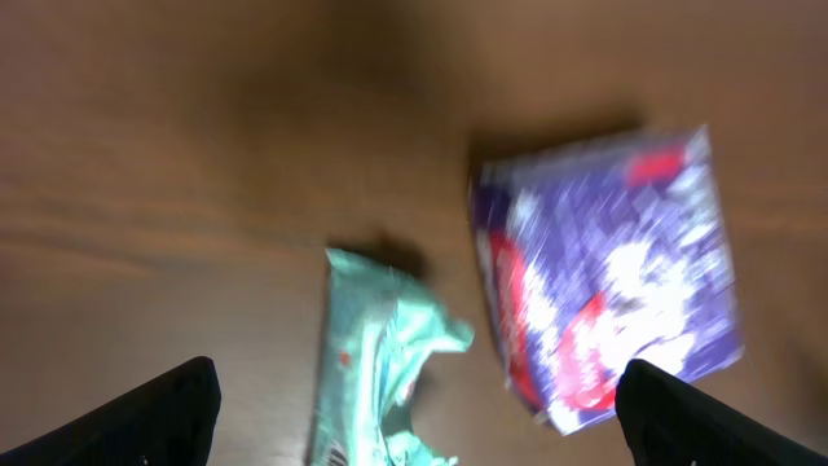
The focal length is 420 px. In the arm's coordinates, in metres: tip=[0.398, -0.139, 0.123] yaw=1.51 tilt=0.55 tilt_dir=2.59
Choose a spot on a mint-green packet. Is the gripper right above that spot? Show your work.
Mint-green packet: at (392, 325)
Going straight down, the gripper lands at: (352, 309)
Error right in the picture ≈ 0.016 m
Error up in the picture ≈ -0.006 m
Picture right, in the arm's axes = (cos(yaw), sin(yaw)) = (cos(1.51), sin(1.51)) = (0.061, 0.998)
Picture up, in the arm's axes = (-sin(yaw), cos(yaw)) = (-0.998, 0.061)
Move = error right × picture right + error up × picture up = 0.016 × (0.061, 0.998) + (-0.006) × (-0.998, 0.061) = (0.007, 0.016) m
New position = tip + move = (0.398, -0.139) + (0.007, 0.016) = (0.405, -0.123) m
Distance to move = √(0.007² + 0.016²) = 0.017 m
Lined up (within 0.02 m)? 0.017 < 0.02, so yes
